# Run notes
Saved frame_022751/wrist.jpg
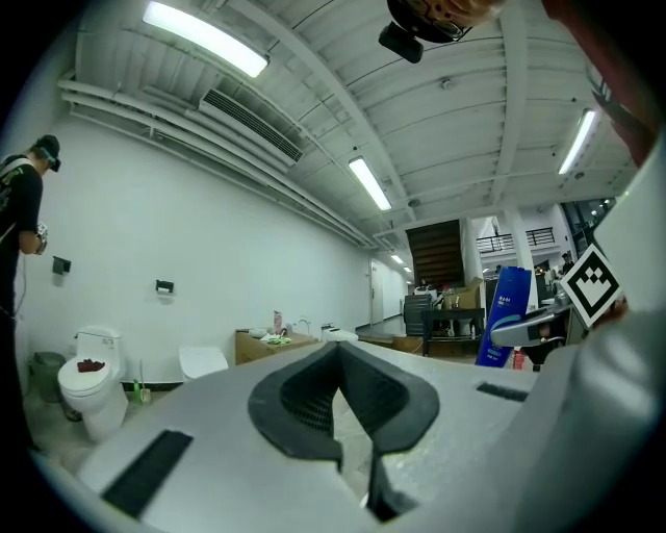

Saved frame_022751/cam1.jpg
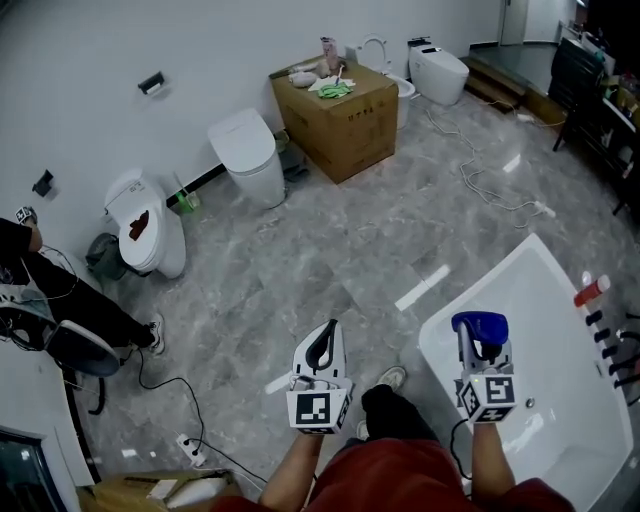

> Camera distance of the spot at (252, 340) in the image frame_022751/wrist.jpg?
1.30 m
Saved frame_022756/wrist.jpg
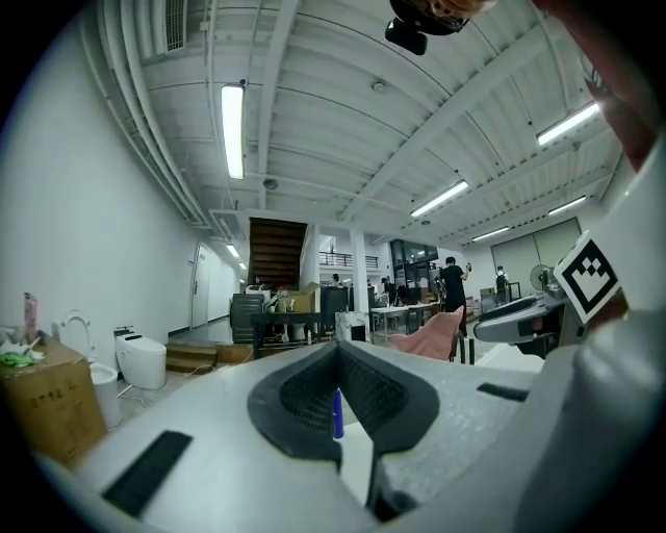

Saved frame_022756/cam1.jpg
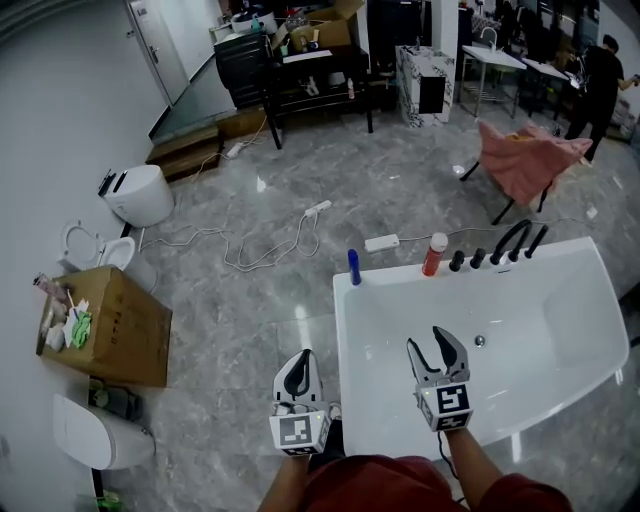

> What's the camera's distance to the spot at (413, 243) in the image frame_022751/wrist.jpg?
3.90 m
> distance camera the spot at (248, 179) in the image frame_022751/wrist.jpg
1.93 m
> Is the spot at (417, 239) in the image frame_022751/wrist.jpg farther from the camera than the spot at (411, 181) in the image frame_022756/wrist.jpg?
yep
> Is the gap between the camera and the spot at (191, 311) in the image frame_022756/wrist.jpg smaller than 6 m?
yep
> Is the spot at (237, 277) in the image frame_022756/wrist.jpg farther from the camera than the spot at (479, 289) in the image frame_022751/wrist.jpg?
yep
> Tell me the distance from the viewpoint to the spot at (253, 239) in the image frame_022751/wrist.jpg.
1.95 m
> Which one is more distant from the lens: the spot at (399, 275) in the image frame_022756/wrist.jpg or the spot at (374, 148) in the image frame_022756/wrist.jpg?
the spot at (399, 275) in the image frame_022756/wrist.jpg
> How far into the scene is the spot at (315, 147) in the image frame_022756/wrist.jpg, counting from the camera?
1.78 m
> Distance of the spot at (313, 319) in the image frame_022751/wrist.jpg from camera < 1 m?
nope
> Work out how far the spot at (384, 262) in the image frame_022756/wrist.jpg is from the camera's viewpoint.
6.39 m
